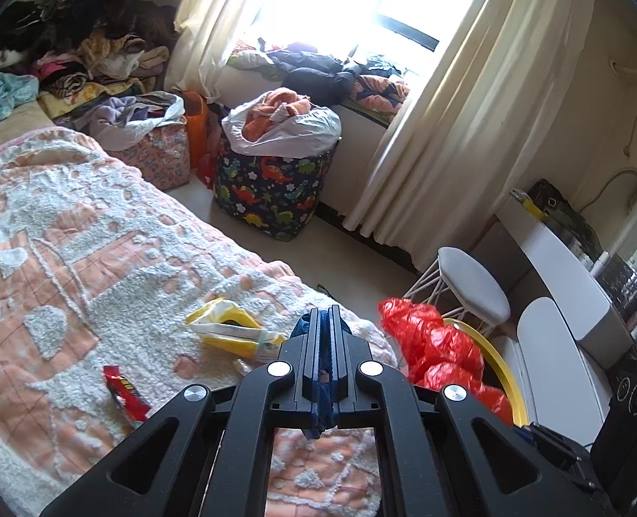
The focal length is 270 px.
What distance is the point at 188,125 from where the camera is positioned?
3.707 ft

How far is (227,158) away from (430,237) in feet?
3.470

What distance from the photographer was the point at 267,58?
1.201m

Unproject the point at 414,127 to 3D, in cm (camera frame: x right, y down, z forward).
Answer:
(41.9, -57.4, 101.2)

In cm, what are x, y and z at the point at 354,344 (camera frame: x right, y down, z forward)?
(1.3, 3.2, 9.6)

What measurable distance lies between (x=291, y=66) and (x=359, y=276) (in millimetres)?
1178

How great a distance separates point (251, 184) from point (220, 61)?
0.861 metres

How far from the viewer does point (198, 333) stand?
0.212 m

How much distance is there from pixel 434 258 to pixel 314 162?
30.69 inches

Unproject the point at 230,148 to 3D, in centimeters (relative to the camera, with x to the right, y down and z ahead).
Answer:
(-36.8, -45.5, 99.7)

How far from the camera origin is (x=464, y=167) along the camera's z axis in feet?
3.540

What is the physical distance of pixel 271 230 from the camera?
3.917ft

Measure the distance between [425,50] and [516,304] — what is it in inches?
73.17

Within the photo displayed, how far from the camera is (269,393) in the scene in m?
0.069

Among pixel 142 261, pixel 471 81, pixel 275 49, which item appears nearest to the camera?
pixel 142 261

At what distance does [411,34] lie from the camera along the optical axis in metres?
1.353

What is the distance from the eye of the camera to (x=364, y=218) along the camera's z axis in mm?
1322

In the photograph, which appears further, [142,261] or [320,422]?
[142,261]

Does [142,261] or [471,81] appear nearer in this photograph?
[142,261]

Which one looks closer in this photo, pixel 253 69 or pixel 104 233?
pixel 104 233

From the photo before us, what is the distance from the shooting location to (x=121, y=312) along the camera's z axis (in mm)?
201

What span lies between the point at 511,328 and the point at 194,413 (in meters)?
0.999

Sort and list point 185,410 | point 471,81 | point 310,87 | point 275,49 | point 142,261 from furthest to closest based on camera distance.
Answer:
1. point 275,49
2. point 310,87
3. point 471,81
4. point 142,261
5. point 185,410
